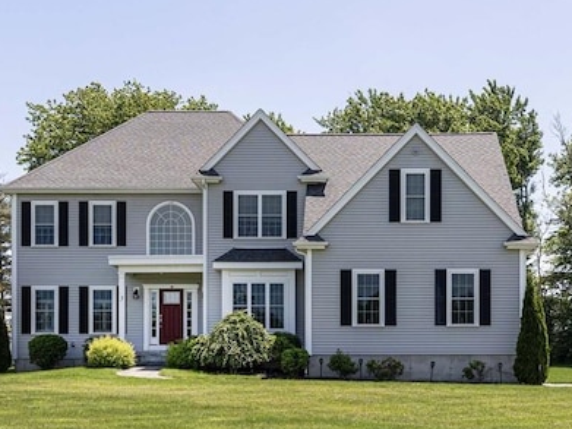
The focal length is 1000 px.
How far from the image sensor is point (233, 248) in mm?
31499

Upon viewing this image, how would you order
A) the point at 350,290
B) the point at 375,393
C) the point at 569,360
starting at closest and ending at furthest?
1. the point at 375,393
2. the point at 350,290
3. the point at 569,360

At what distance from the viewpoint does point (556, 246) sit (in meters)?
50.6

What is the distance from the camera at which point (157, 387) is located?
2398cm

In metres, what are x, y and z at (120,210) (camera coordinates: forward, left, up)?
(33.26, 5.50, 0.15)

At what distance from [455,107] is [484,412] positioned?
122 feet

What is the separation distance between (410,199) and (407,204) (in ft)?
0.52

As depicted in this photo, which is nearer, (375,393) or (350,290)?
(375,393)

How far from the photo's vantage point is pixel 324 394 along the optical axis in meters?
21.9

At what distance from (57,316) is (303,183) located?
368 inches

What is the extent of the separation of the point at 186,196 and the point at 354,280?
696 centimetres

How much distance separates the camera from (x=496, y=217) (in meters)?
29.9

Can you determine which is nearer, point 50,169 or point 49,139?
point 50,169

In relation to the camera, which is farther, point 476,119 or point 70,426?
point 476,119

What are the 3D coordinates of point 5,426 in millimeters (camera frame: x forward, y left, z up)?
(15659, 4422, -3339)

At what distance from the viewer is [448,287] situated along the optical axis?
29.9m

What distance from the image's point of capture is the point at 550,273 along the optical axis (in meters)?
51.7

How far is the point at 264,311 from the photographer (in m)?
31.0

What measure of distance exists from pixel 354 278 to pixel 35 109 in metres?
30.4

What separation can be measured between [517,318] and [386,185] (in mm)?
5542

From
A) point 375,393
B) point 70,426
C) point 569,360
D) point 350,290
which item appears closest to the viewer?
point 70,426

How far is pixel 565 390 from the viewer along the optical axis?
2518 centimetres

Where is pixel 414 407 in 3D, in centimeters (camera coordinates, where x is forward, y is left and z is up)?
(1915, -246, -370)
